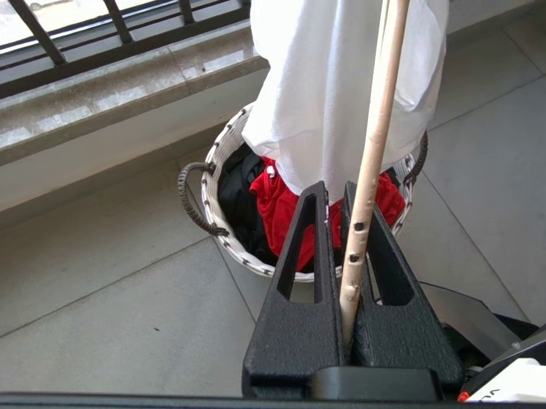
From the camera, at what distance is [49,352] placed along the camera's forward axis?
0.88 meters

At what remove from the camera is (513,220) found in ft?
3.40

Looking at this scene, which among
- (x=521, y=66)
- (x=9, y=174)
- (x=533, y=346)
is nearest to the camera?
(x=533, y=346)

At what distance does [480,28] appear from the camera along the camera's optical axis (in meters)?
1.24

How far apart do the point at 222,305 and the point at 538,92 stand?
1.25 meters

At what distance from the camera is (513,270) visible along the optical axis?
38.77 inches

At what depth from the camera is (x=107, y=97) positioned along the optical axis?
0.80 m

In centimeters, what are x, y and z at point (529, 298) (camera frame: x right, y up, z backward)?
(70.9, -26.0, -95.9)

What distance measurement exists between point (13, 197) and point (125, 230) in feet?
0.82

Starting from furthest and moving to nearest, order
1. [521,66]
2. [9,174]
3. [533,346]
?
[521,66]
[9,174]
[533,346]

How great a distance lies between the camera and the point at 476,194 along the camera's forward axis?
1.06 metres

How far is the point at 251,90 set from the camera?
37.60 inches

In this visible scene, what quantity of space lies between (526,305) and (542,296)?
59 mm

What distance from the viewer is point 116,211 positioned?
1009mm

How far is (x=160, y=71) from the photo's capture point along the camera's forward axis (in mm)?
824

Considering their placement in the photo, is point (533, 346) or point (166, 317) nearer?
point (533, 346)

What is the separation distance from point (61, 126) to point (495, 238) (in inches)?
44.02

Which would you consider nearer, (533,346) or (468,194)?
(533,346)

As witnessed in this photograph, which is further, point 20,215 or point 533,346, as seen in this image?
point 20,215

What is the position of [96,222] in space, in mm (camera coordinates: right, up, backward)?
(-458, -47, -998)

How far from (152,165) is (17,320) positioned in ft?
1.59

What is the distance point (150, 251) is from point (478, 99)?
44.22 inches

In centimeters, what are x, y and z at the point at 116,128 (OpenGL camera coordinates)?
(-34.7, 16.9, -85.2)
